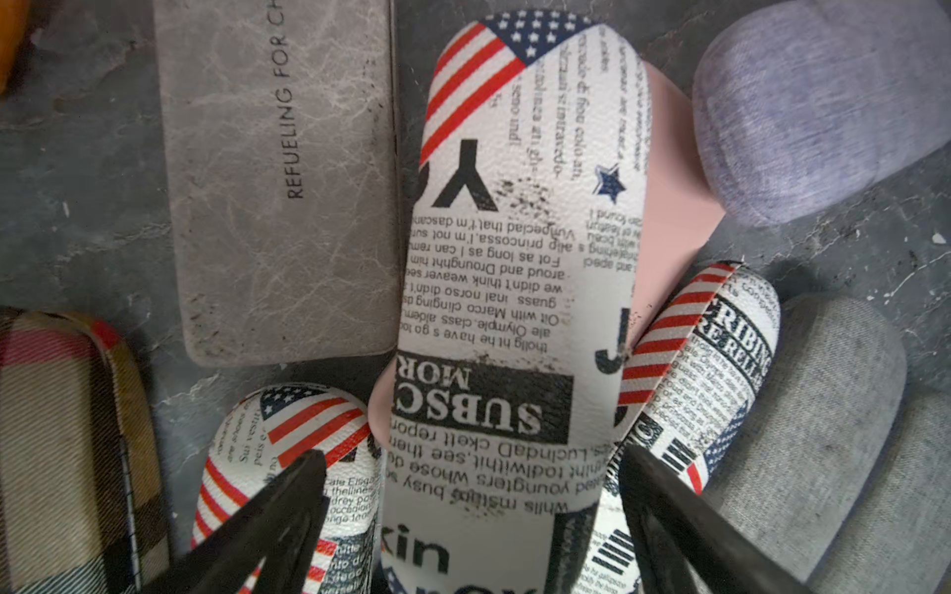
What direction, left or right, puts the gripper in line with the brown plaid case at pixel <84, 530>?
Left.
